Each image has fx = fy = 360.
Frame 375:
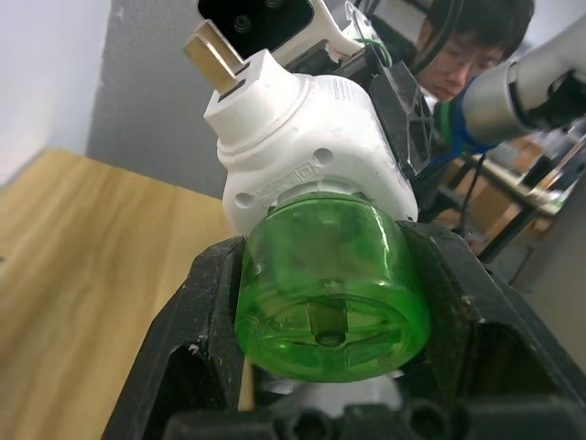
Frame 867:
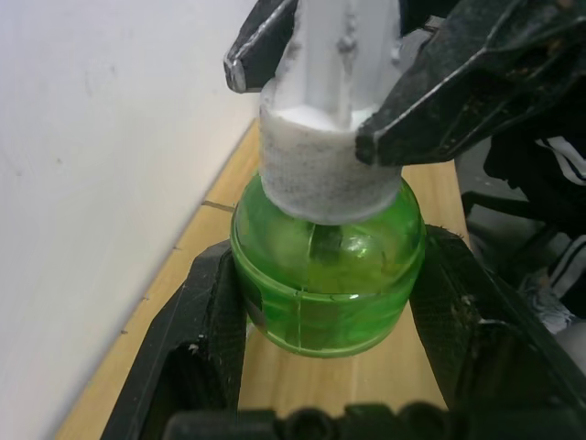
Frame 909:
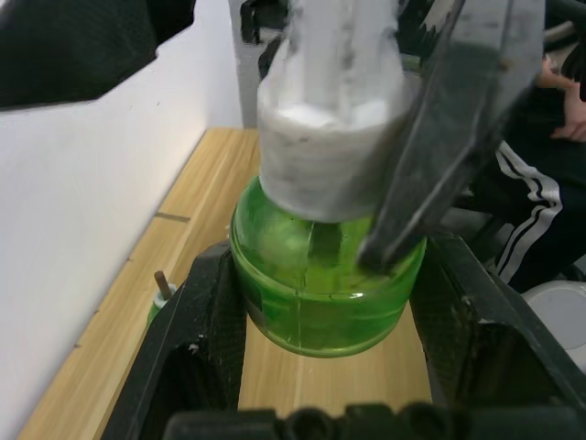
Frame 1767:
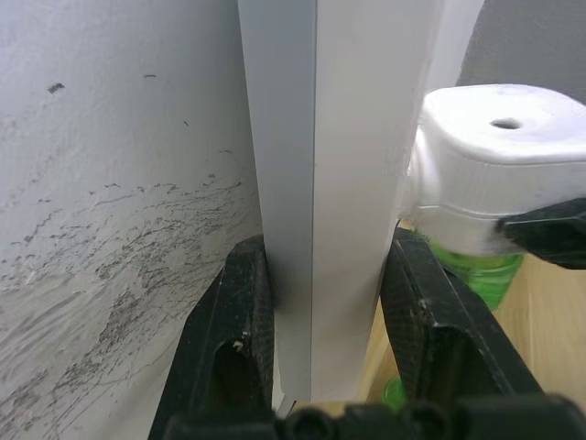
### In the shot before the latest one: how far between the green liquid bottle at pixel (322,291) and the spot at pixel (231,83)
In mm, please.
About 646 mm

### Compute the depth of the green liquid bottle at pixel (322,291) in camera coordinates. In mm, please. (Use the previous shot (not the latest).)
About 67 mm

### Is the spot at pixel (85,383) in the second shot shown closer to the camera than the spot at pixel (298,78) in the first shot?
No

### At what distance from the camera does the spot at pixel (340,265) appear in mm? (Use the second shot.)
About 67 mm

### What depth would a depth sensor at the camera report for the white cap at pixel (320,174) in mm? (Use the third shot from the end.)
About 57 mm

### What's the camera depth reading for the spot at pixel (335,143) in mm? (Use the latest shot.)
About 62 mm

